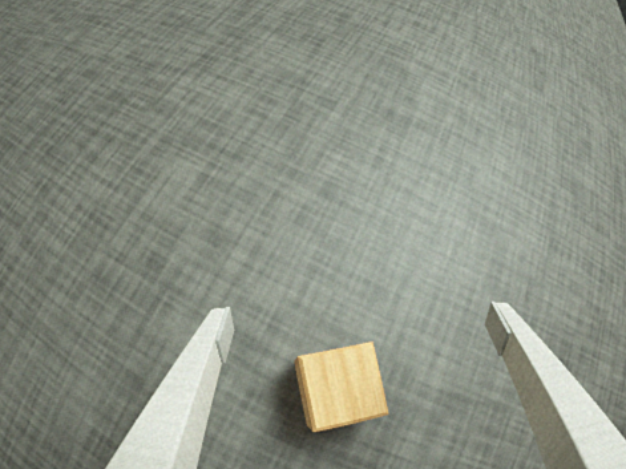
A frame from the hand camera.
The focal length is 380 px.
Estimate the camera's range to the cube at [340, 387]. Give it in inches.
4.9 inches.

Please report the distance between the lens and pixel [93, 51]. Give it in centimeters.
21.1 centimeters.

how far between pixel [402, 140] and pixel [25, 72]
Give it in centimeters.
26.1 centimeters.

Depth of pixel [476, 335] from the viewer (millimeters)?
164 millimeters.

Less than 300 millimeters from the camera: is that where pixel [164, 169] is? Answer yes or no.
Yes.

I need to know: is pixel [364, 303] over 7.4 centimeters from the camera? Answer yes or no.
Yes.

